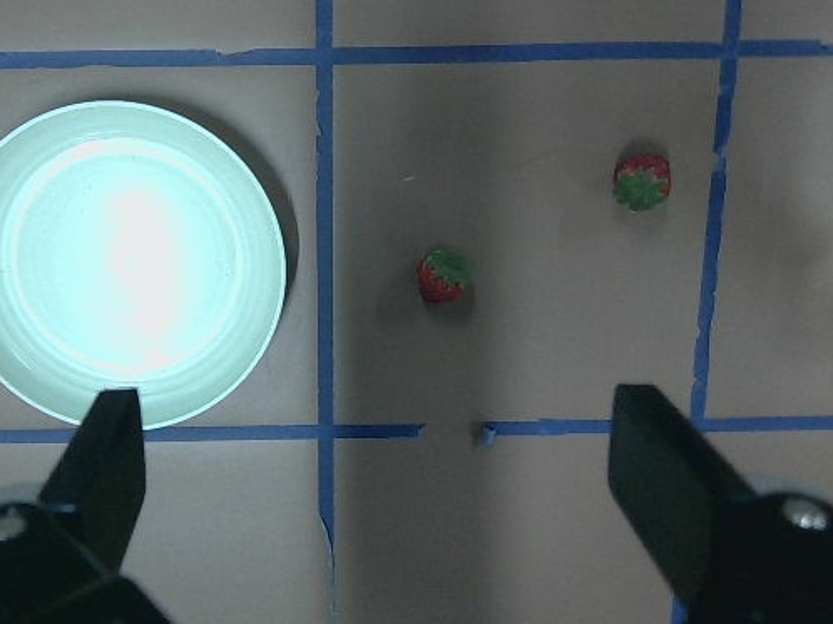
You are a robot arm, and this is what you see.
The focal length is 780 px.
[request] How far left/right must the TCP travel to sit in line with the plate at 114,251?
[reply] 14.2cm to the left
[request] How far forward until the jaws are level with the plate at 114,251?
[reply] 30.7cm
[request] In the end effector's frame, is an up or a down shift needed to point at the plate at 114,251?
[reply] down
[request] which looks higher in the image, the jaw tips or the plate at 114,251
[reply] the plate at 114,251
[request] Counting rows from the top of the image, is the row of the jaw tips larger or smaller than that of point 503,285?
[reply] larger
